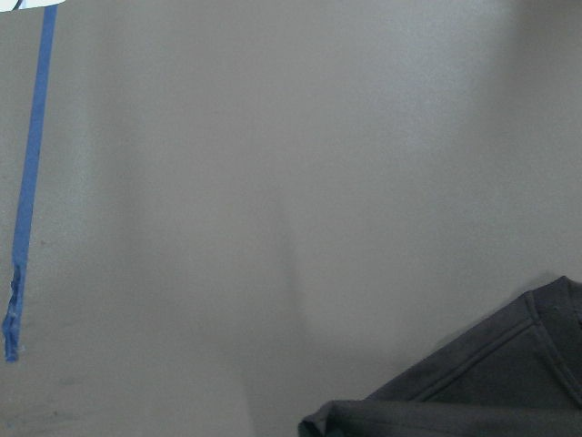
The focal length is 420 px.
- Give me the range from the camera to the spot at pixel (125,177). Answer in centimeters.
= 26.3
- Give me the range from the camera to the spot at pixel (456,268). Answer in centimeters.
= 23.0
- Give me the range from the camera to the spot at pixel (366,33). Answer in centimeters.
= 29.0
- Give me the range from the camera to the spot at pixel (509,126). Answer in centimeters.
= 25.9
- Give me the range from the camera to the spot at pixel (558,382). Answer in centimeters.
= 20.0
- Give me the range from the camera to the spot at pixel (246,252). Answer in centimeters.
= 24.1
